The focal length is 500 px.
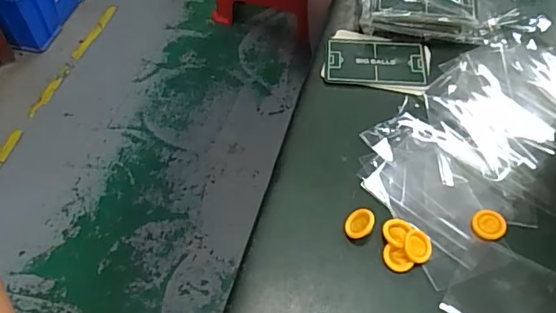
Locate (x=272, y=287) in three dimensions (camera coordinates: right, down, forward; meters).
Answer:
(-0.004, 0.080, 0.305)

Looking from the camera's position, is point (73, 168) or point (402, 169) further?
point (73, 168)

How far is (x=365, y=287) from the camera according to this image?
30.3 centimetres

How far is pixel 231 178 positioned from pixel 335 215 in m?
0.951

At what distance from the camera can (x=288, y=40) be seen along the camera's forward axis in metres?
1.529

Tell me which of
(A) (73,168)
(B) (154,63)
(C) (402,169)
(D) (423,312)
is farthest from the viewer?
(B) (154,63)

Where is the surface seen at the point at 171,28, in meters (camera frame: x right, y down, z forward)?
(-0.351, -0.422, 1.639)

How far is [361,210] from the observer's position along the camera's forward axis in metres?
0.323

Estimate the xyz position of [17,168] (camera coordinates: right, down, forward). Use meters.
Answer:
(-0.674, 0.032, 1.287)

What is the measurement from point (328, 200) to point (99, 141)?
112.7 centimetres

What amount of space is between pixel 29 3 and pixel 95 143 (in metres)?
0.523

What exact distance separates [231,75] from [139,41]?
1.171 ft

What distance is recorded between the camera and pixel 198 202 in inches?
47.99

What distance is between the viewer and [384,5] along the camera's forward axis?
420 millimetres

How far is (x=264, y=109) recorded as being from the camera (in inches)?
54.93

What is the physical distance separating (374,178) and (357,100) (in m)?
0.077

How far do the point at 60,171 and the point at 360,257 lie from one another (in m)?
1.144

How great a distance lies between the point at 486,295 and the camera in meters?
0.298

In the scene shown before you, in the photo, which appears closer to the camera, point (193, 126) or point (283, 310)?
point (283, 310)

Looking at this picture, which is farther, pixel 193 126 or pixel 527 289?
pixel 193 126

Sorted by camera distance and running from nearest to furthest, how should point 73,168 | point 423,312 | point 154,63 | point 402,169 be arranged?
point 423,312 → point 402,169 → point 73,168 → point 154,63

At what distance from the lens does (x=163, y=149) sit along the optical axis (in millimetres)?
1320

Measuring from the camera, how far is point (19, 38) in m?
1.516
